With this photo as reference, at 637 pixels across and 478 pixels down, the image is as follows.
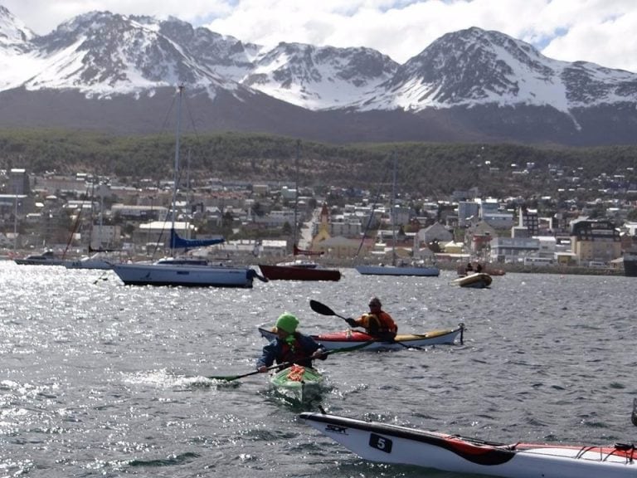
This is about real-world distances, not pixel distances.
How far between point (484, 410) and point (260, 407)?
4634 mm

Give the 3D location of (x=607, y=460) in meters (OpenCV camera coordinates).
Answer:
(4.14, 3.16, 16.56)

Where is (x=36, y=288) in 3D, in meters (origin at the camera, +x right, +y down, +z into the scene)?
(-18.27, 3.20, 75.12)

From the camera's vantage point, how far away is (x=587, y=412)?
24000mm

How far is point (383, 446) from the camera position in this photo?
17.8 m

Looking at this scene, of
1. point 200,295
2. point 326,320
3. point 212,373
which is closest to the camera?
point 212,373

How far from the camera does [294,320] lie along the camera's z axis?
24.2m

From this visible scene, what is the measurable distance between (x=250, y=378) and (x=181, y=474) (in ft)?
29.8

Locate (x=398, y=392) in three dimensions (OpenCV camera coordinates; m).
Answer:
(1.78, 3.43, 25.78)

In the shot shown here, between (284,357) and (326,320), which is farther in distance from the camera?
(326,320)

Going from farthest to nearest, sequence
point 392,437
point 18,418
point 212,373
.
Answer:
point 212,373 → point 18,418 → point 392,437

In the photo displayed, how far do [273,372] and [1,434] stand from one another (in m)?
6.90

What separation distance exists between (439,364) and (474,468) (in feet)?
46.1

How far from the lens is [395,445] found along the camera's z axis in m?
17.7

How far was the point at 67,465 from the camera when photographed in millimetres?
18031

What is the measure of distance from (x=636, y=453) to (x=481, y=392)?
9521 mm

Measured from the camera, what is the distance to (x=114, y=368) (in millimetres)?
28891

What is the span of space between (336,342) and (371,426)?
43.6 ft

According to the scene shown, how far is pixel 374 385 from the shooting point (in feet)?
88.1

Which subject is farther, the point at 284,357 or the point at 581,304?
the point at 581,304

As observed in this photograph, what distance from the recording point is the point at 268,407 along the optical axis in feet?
75.5

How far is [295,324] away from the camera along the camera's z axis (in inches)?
957

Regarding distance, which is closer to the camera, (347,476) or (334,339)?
(347,476)
